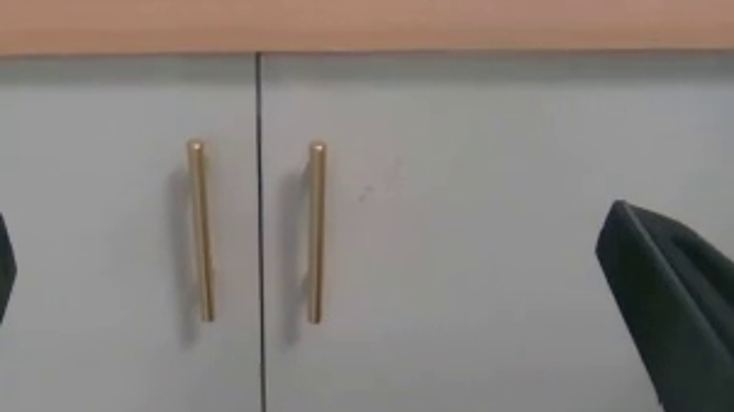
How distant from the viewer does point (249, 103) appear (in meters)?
0.528

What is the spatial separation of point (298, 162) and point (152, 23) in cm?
13.4

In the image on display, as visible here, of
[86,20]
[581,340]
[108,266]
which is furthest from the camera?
[581,340]

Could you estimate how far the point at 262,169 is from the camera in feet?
1.820

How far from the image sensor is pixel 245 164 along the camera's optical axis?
0.551 meters

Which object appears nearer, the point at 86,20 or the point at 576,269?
the point at 86,20

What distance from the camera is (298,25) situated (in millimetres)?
502

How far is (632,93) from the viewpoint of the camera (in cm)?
55.2

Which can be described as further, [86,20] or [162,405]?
[162,405]

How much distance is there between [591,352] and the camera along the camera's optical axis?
66.6cm

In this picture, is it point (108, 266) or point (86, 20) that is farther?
point (108, 266)

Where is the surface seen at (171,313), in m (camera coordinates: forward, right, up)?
(0.611, -0.154, -0.084)

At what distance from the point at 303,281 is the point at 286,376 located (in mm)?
98

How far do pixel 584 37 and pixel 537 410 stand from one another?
329 mm

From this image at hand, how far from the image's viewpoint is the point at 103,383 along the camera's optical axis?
2.109ft

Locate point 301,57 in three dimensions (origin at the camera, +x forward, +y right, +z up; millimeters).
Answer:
(515, -44, 94)

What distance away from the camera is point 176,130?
0.533 meters

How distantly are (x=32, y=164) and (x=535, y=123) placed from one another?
1.130ft

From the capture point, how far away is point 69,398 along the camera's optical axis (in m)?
0.648

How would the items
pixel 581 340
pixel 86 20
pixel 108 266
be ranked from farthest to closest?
1. pixel 581 340
2. pixel 108 266
3. pixel 86 20

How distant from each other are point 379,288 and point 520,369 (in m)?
0.147

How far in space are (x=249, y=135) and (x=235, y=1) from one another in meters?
0.091

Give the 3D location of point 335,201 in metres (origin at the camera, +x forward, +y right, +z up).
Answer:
(0.573, -0.024, 0.003)
